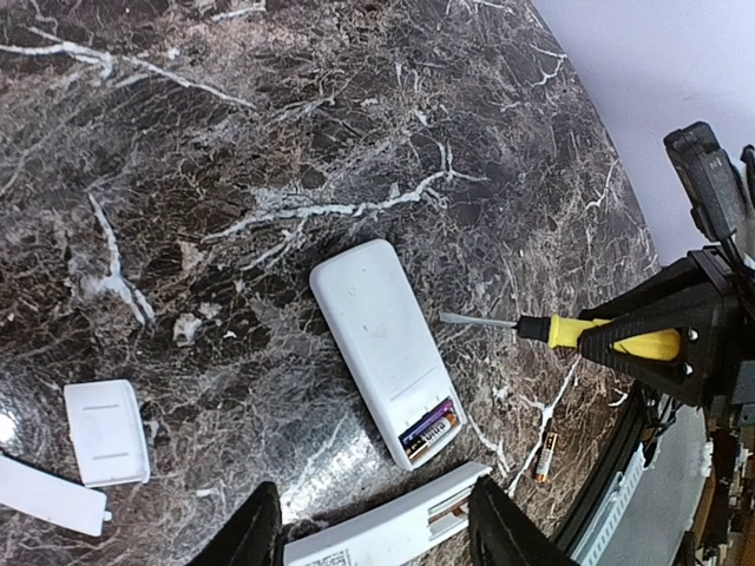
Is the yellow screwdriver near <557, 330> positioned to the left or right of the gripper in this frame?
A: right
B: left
A
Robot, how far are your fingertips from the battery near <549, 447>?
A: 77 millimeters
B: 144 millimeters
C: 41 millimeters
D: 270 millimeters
D
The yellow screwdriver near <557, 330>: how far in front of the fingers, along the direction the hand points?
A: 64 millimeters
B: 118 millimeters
B
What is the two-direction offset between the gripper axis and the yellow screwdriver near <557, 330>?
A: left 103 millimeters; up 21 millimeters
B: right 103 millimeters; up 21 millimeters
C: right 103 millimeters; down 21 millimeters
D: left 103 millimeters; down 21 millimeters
C
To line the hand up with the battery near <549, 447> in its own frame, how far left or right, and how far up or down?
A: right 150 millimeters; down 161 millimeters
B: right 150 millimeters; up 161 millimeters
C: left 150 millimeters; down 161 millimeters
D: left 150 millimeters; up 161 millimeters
A
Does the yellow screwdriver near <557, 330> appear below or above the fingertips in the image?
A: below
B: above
B
